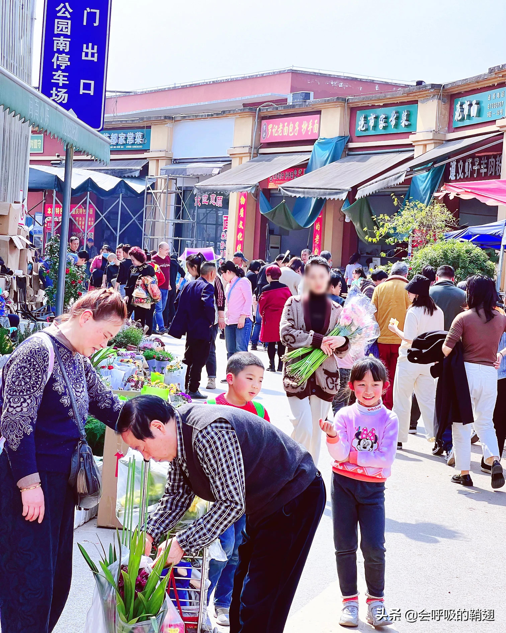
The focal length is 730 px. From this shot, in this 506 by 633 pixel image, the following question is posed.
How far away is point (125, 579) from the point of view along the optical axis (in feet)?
9.21

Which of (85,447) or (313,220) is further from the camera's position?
(313,220)

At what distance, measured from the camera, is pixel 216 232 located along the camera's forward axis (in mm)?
25000

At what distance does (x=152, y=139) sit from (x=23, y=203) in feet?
52.0

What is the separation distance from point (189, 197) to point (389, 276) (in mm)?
17403

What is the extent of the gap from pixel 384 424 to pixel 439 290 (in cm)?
500

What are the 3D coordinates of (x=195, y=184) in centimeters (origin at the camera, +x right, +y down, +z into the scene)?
(-184, -420, 2336)

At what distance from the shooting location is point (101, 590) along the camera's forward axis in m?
2.77

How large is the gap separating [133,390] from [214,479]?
3395mm

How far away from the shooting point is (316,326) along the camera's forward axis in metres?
5.93

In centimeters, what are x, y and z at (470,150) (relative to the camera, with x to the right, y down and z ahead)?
(477, -365, 1605)

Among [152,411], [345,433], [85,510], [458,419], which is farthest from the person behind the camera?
[458,419]

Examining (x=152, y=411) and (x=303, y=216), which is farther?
(x=303, y=216)

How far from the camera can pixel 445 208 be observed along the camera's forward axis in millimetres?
15320

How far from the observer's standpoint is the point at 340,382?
6207 millimetres

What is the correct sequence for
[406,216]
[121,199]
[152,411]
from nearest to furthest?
1. [152,411]
2. [406,216]
3. [121,199]

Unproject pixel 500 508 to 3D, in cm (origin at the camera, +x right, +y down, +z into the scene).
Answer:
(212, 164, 628)

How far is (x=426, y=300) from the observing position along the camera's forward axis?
7875mm

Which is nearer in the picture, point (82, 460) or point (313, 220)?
point (82, 460)

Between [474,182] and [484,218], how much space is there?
5.00 metres

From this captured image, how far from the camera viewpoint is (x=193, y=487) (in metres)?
2.99

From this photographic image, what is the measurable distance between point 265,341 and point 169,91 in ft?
83.1

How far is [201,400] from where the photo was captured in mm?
9484
